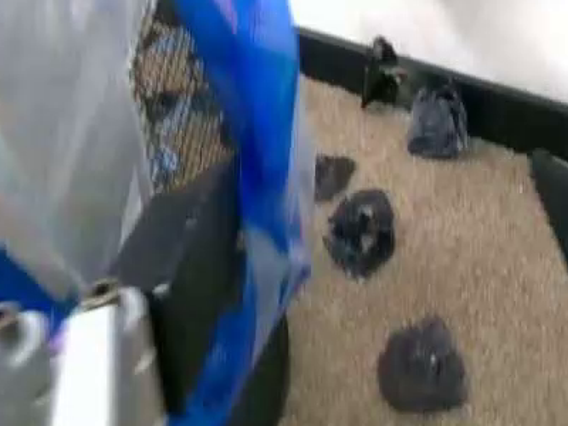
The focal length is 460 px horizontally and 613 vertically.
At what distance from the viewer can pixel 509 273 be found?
13.86 inches

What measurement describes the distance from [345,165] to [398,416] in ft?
0.714

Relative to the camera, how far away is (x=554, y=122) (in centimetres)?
38.8

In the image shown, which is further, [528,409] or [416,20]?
[416,20]

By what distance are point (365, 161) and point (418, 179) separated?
0.059m

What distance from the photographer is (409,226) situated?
407 mm

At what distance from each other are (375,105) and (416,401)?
28.4cm

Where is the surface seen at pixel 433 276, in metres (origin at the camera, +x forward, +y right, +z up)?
(0.368, 0.123, -0.039)

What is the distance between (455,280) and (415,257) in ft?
0.122

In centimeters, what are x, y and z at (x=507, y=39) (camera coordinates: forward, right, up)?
(39.2, 20.4, 11.9)

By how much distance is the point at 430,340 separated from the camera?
1.093 feet

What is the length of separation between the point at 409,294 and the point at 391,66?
205mm

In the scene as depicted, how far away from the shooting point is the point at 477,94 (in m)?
0.430

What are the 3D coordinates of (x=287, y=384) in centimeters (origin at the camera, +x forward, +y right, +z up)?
(33.4, 0.4, -9.0)

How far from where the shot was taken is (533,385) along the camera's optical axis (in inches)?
11.66

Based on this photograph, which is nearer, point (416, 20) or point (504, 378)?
point (504, 378)

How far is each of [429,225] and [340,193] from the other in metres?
0.092

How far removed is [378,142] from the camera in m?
0.488

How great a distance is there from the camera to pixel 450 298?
35.2 cm

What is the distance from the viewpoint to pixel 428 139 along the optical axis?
456 millimetres
